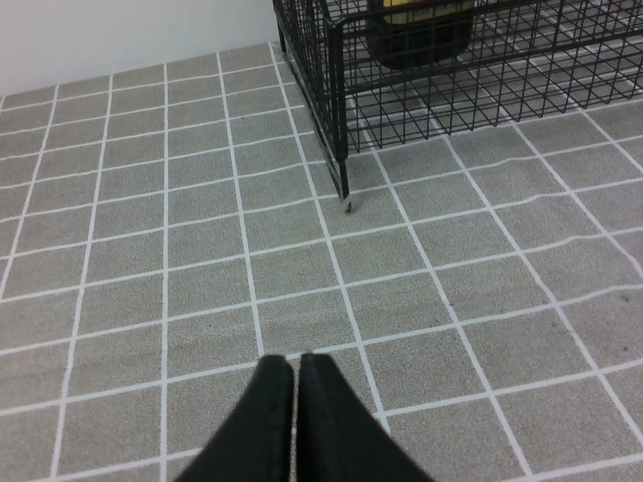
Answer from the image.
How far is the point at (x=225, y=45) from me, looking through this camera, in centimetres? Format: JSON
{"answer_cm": 55.9}
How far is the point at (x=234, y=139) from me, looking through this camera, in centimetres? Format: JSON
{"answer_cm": 45.3}
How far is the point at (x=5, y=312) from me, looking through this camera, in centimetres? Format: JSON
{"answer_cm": 33.3}
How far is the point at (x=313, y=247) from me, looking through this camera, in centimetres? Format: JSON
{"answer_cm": 35.6}
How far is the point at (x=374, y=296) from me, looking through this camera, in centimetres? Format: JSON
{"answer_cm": 32.4}
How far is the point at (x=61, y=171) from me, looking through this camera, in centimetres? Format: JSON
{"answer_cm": 43.8}
